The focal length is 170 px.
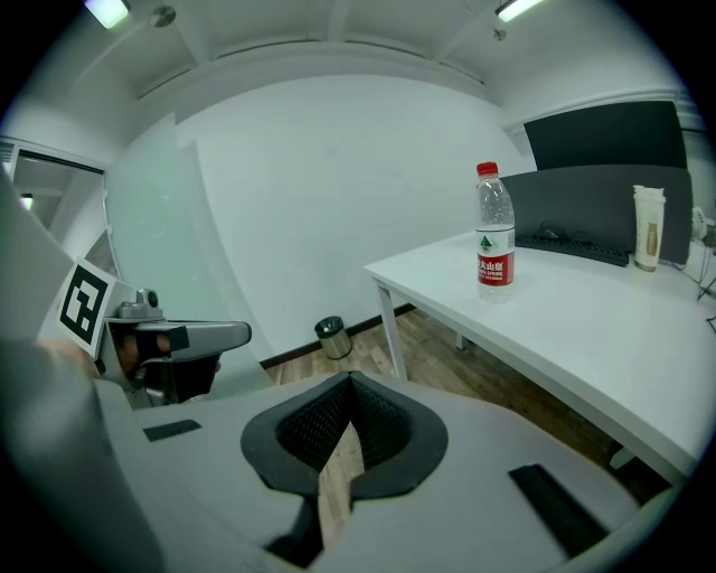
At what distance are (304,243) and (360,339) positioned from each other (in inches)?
37.77

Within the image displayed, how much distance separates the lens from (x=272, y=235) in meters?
1.201

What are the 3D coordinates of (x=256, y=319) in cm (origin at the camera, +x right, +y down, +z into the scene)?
(-83.0, 27.6, 131.5)

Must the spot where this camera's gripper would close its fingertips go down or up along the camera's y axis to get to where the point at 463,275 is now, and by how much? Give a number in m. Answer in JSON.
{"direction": "up", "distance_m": 0.083}

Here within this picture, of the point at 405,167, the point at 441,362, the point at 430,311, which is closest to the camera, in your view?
the point at 430,311

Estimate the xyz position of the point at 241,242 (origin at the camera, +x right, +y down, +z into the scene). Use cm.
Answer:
(-87.5, -34.5, 114.9)

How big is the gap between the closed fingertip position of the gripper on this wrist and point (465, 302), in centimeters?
29.6

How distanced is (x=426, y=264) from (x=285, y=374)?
54.63 inches

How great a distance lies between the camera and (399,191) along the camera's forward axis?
1.378 metres

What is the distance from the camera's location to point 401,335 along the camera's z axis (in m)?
1.398

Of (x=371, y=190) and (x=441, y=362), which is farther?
(x=371, y=190)

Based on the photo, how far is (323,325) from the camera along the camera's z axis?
1.421 meters

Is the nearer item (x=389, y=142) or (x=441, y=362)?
(x=441, y=362)

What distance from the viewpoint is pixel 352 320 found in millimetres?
1556

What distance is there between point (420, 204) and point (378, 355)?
4.566ft

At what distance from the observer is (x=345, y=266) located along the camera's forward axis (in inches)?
55.56

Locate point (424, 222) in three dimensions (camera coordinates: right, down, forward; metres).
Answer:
(0.670, -0.622, 1.507)

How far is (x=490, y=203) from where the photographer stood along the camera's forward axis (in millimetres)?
199

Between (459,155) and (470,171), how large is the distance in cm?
23.5

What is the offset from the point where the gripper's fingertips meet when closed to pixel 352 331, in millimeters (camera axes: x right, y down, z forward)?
(-10, 371, 1466)

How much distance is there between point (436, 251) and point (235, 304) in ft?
4.852

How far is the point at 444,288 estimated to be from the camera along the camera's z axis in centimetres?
38.1

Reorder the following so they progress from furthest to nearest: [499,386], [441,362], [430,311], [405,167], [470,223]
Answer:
[470,223], [405,167], [441,362], [499,386], [430,311]

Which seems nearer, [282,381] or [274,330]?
[282,381]

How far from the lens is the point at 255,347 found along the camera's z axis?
136.5cm

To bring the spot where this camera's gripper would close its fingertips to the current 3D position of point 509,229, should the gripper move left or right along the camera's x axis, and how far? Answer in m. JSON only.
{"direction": "right", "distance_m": 0.237}

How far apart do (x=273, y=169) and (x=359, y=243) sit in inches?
35.83
